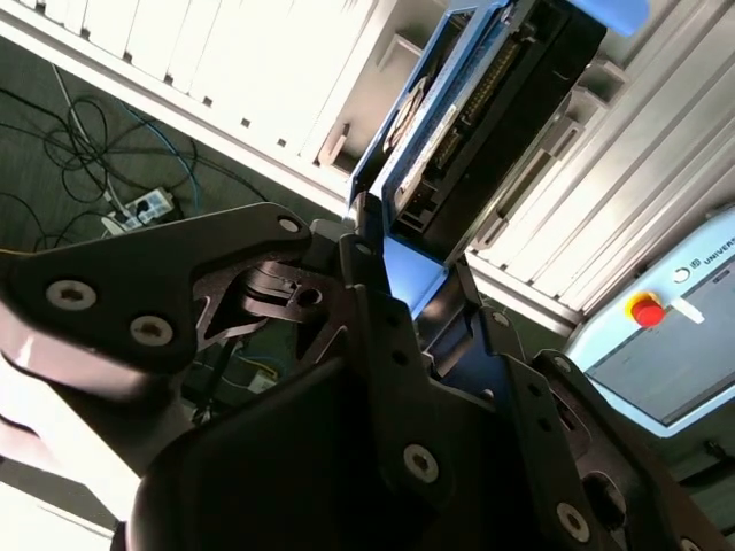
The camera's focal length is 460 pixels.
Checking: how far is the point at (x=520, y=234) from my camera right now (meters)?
about 0.500 meters
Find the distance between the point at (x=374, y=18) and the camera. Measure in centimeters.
about 39.8 centimeters
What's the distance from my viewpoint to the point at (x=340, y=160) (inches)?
about 17.6 inches
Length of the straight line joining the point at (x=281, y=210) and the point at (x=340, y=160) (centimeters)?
about 34.9 centimeters
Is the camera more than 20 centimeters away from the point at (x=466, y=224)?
no
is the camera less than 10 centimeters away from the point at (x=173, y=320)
yes
